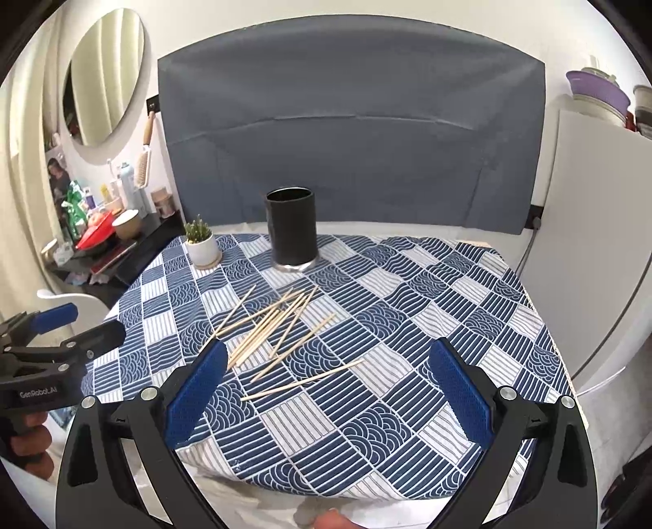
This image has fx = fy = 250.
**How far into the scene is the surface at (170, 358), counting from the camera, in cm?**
35.6 centimeters.

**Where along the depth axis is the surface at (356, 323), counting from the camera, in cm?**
42.4 centimeters.

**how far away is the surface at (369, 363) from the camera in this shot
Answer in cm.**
35.7 centimeters.

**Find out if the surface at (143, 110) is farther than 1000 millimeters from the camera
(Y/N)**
N.

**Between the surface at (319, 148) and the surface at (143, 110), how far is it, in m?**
0.614 meters.

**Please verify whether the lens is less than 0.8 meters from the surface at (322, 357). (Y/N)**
Y.

